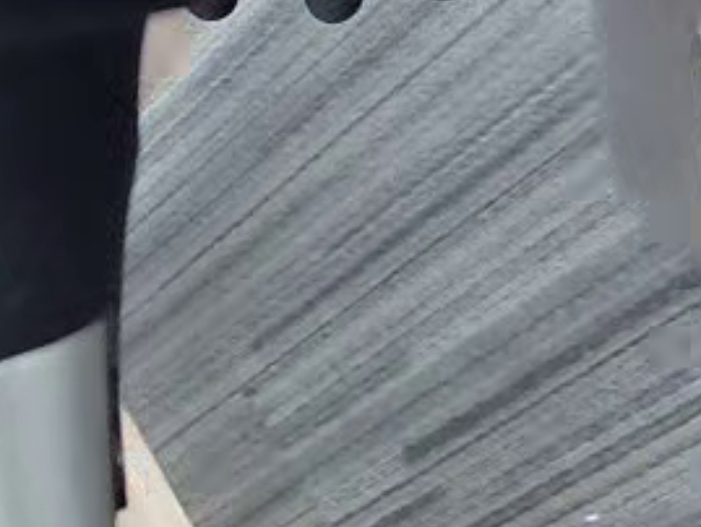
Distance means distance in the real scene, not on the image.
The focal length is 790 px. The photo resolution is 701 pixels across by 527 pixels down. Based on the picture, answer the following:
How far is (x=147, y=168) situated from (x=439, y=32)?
29.0 cm

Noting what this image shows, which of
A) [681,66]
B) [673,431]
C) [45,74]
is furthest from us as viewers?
[673,431]

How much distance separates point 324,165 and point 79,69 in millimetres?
623

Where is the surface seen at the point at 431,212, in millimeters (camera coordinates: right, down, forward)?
(61, -41, 641)

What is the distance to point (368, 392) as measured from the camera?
0.667 metres

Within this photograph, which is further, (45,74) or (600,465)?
(600,465)

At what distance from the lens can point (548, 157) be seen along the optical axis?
0.607 metres

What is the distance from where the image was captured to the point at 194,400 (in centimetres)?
72.0

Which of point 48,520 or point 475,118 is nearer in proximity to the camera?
point 48,520

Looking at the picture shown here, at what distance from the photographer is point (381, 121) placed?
648 mm

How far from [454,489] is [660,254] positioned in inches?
9.11

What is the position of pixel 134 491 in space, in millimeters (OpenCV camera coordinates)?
(-192, 202, 697)

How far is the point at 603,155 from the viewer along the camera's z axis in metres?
0.596

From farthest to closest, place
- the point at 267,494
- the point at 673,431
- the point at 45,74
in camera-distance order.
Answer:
the point at 267,494 → the point at 673,431 → the point at 45,74

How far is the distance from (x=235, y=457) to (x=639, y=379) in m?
0.331

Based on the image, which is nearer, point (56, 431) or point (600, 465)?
point (56, 431)

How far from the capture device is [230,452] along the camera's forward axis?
712mm

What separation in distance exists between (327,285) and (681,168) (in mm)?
487

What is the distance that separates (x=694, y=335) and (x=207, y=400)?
1.269 feet

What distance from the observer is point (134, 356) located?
2.423 ft

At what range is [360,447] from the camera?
67.3 centimetres

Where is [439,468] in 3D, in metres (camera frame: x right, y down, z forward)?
(0.065, 0.157, 0.653)

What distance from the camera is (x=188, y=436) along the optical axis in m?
0.724
